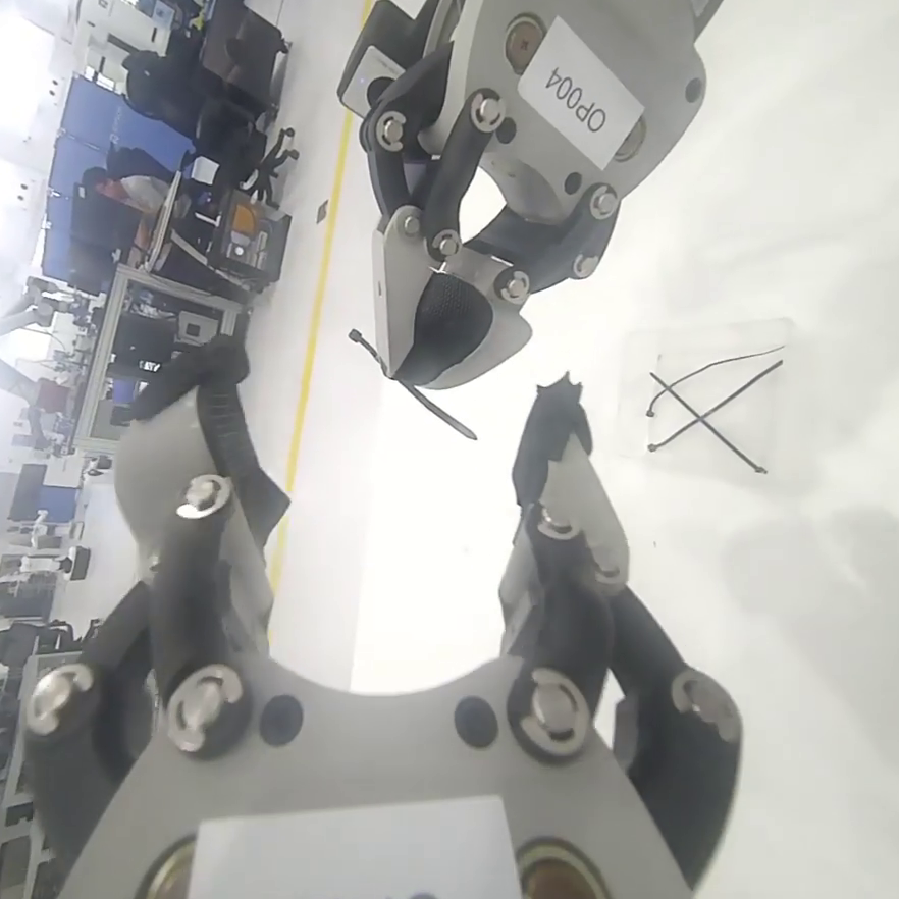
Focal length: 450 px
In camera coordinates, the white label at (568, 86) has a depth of 13 centimetres.
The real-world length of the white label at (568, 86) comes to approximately 4 centimetres.
